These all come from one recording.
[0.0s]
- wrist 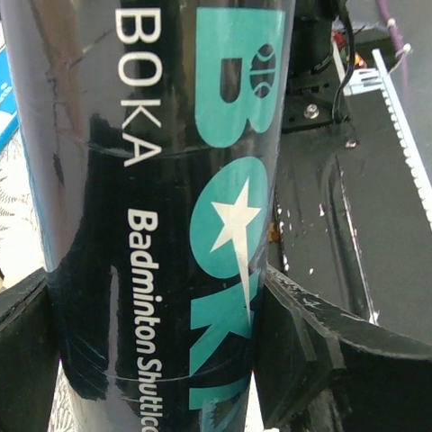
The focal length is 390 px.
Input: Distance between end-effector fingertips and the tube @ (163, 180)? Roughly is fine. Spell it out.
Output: Eighty-one millimetres
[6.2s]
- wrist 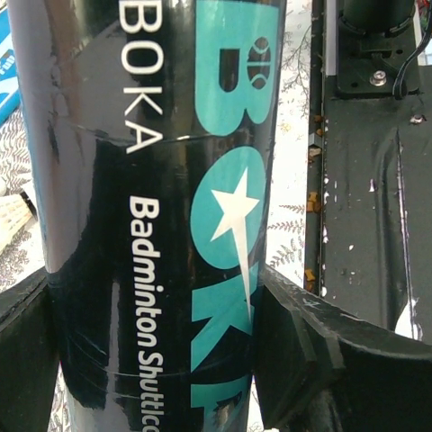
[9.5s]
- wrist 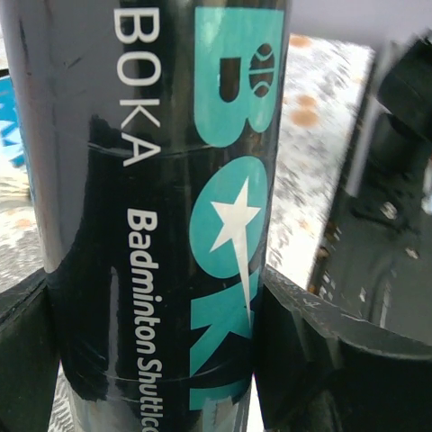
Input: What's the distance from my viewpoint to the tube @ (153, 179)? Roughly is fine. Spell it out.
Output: Seventy-three millimetres
